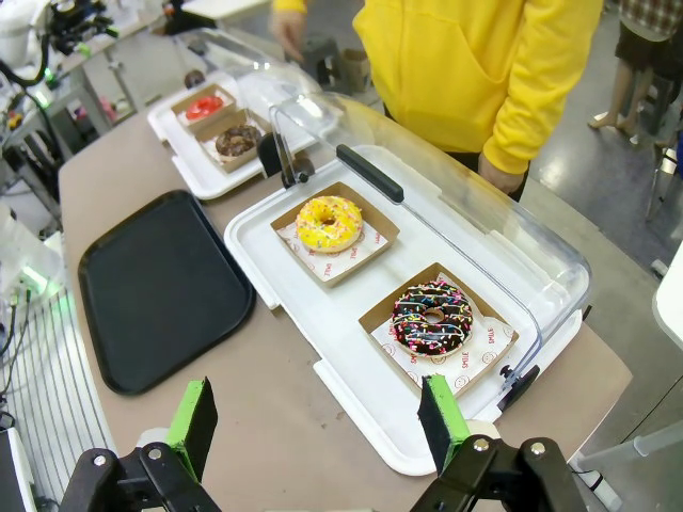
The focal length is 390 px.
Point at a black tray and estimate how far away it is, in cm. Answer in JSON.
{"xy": [164, 290], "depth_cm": 55.3}
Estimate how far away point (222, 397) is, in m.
0.444
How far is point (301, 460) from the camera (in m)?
0.389
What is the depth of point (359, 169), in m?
0.356
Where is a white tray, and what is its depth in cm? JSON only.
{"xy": [380, 400], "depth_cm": 41.4}
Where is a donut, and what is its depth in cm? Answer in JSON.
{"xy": [438, 301], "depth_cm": 43.2}
